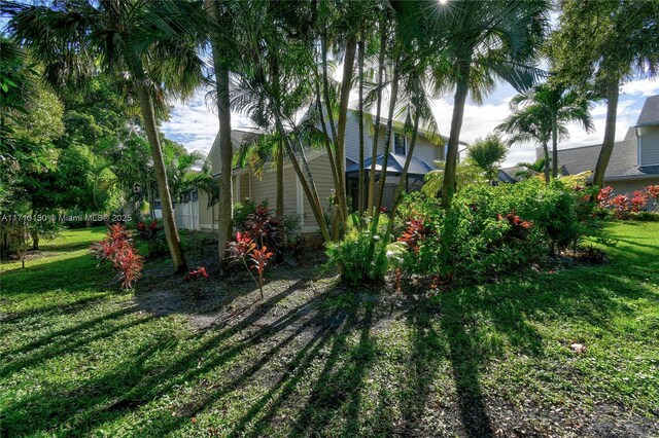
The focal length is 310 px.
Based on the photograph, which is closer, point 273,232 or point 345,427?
point 345,427

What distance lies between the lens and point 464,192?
6328mm

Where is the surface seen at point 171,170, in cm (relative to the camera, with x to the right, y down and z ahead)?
(-607, -188, 1180)

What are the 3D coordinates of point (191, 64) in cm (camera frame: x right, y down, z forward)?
(-298, -333, 661)

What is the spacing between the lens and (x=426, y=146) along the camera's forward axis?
1853cm

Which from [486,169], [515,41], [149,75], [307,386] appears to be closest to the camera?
[307,386]

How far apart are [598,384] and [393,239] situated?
4.54 metres

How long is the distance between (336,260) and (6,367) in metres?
4.46

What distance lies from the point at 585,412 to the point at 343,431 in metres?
1.78

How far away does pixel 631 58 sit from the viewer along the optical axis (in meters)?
5.76

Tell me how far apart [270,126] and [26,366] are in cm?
506

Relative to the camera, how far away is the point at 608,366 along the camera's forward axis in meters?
2.79

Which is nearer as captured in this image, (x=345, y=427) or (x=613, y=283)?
(x=345, y=427)

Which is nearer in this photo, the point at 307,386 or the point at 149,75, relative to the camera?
the point at 307,386

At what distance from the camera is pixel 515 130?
788 inches

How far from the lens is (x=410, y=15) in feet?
13.9

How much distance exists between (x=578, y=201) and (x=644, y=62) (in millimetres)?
2892

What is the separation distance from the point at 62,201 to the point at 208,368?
12453 mm

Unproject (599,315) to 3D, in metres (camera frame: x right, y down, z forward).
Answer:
(3.44, 1.22, 3.91)

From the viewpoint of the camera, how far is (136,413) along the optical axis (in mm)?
2471

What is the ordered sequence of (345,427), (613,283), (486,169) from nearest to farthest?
(345,427) < (613,283) < (486,169)

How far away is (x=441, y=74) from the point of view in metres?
6.15

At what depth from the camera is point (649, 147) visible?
17.5m
